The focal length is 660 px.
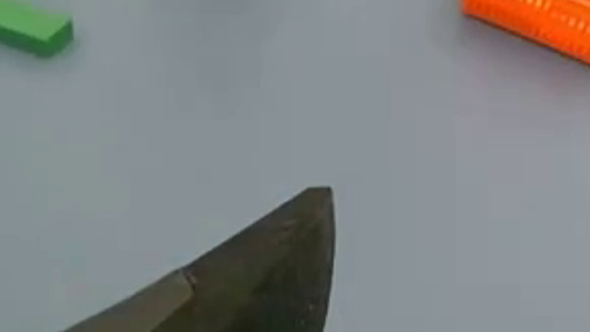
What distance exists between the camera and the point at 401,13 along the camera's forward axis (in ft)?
1.597

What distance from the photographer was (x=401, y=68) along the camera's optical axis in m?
0.444

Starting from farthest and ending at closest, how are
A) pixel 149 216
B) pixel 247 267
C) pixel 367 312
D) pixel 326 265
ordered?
pixel 149 216 > pixel 367 312 > pixel 326 265 > pixel 247 267

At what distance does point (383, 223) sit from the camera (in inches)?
13.99

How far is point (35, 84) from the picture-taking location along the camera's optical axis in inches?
15.80

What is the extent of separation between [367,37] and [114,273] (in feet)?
0.773

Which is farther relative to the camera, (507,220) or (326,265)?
(507,220)

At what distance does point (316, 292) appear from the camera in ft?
0.313

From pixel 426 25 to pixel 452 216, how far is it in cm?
18.0

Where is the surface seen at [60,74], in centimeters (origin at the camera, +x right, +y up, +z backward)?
(-13.2, 5.4, -40.8)

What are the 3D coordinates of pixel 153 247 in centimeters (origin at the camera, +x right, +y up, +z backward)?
(-6.4, -3.8, -33.6)

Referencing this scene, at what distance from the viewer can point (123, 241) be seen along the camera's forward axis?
33.6cm

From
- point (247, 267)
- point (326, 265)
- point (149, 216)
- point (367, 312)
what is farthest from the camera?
point (149, 216)

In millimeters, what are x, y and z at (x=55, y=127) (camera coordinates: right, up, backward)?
(-124, 22, -380)

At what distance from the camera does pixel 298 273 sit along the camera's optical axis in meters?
0.087

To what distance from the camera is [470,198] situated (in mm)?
371

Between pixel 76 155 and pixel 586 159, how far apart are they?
11.80 inches

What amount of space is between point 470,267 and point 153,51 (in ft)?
0.773

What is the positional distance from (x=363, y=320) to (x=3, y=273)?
15.9cm

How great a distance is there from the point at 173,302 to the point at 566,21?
447 mm

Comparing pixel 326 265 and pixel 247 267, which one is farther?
pixel 326 265

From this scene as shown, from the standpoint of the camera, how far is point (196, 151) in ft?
1.239
